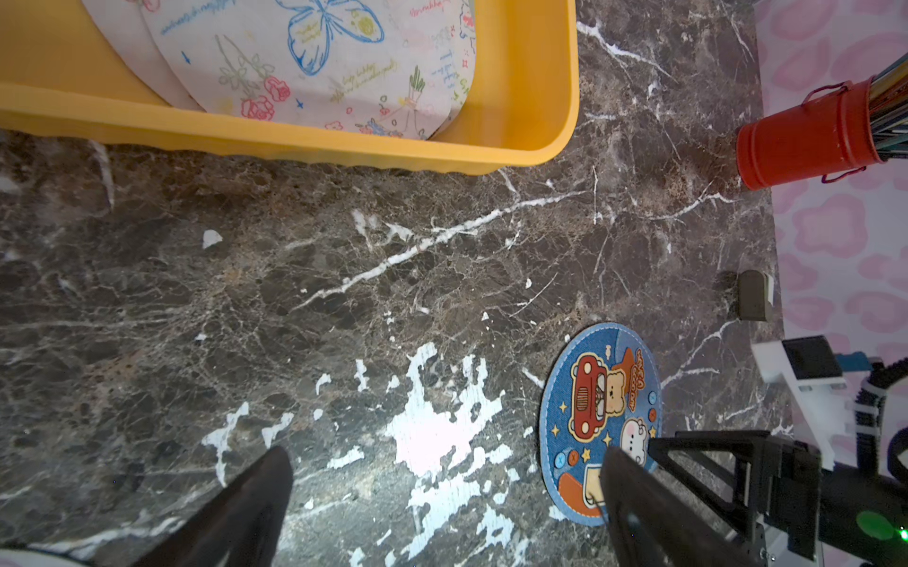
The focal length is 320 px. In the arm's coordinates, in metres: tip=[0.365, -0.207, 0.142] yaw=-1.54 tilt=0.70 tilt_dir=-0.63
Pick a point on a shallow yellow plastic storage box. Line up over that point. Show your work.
Shallow yellow plastic storage box: at (83, 79)
Going straight down, the gripper lands at: (354, 375)
Offset right in the image ≈ -0.134 m
Offset up in the image ≈ 0.147 m
Image right, in the arm's axes = (cos(yaw), sin(yaw)) = (cos(-1.54), sin(-1.54)) = (0.031, -1.000)
Image up, in the arm's axes = (-sin(yaw), cos(yaw)) = (1.000, 0.031)
Move = offset right · image right + offset up · image up = -0.134 · (0.031, -1.000) + 0.147 · (1.000, 0.031) = (0.143, 0.139) m
New position = tip + move = (0.365, -0.207) + (0.143, 0.139) = (0.508, -0.068) m
Distance to move = √(0.143² + 0.139²) = 0.199 m
Already lined up (within 0.02 m)? 0.199 ≥ 0.02, so no
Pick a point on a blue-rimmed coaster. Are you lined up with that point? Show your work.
Blue-rimmed coaster: at (603, 390)
Going straight down, the gripper lands at: (354, 375)
Offset right in the image ≈ 0.243 m
Offset up in the image ≈ -0.036 m
Image right, in the arm's axes = (cos(yaw), sin(yaw)) = (cos(-1.54), sin(-1.54)) = (0.031, -1.000)
Image up, in the arm's axes = (-sin(yaw), cos(yaw)) = (1.000, 0.031)
Move = offset right · image right + offset up · image up = 0.243 · (0.031, -1.000) + (-0.036) · (1.000, 0.031) = (-0.028, -0.244) m
New position = tip + move = (0.365, -0.207) + (-0.028, -0.244) = (0.337, -0.451) m
Distance to move = √((-0.028)² + (-0.244)²) = 0.246 m
Lined up (within 0.02 m)? 0.246 ≥ 0.02, so no
